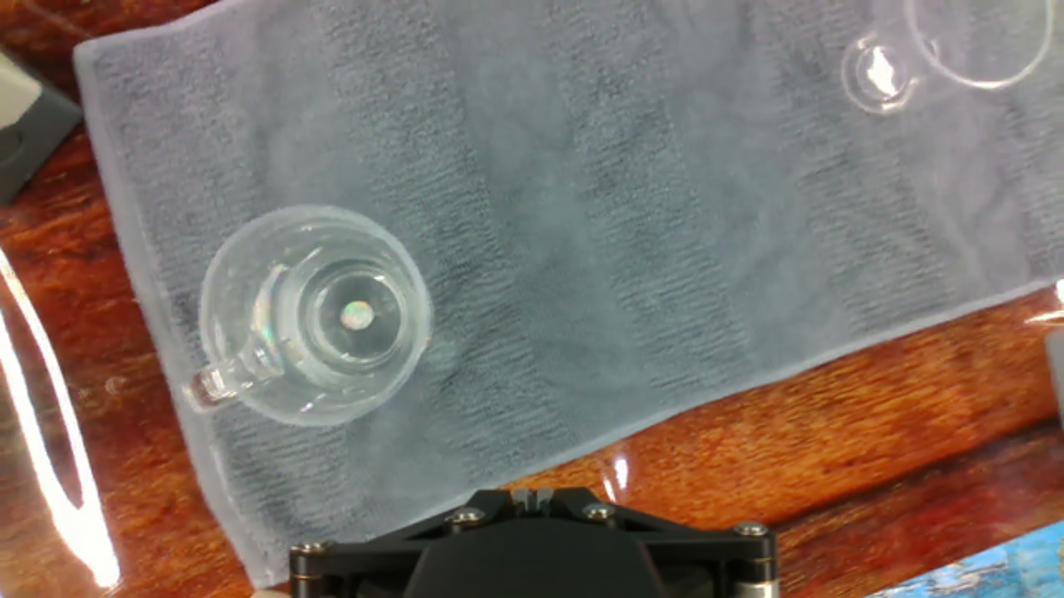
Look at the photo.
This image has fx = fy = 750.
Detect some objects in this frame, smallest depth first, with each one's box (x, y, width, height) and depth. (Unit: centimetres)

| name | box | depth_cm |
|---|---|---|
| clear glass mug | [190, 206, 242, 219] | 42.4 |
| gray towel | [75, 0, 989, 586] | 44.8 |
| clear glass mug | [841, 0, 216, 115] | 45.8 |

